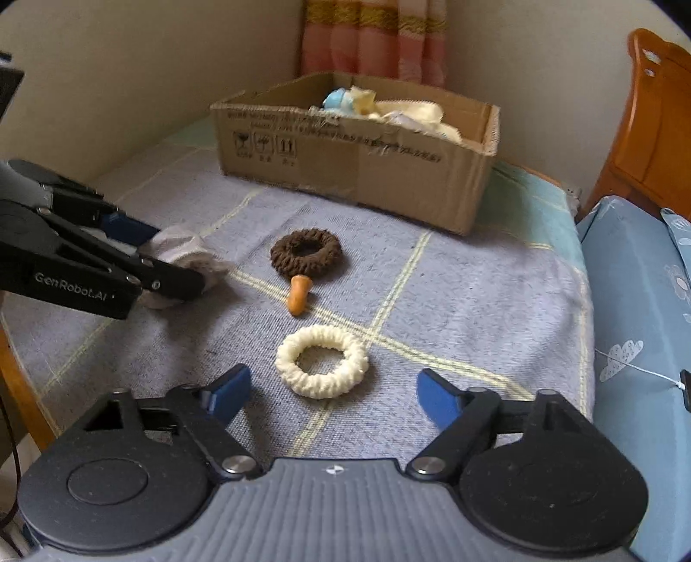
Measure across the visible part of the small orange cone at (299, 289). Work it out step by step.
True span ~ 2.6 cm
Edge pixels: (293, 316), (303, 274)
Apparent span = sqrt((303 - 293)**2 + (316 - 274)**2) = 43 px
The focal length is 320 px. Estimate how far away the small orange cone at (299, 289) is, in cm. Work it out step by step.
Depth = focal length * true span / apparent span = 320 * 2.6 / 43 = 19.3 cm
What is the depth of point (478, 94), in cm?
83.6
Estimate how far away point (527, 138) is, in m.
0.860
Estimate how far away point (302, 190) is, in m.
0.280
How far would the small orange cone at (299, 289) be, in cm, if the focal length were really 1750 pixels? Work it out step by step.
Depth = focal length * true span / apparent span = 1750 * 2.6 / 43 = 105.8 cm
